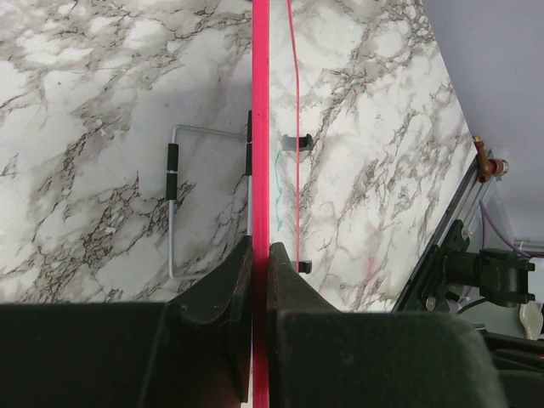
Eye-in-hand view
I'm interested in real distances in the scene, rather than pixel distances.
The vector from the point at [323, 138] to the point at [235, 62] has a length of 153 mm.
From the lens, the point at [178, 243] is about 333 mm away.
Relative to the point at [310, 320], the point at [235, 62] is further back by 335 mm.
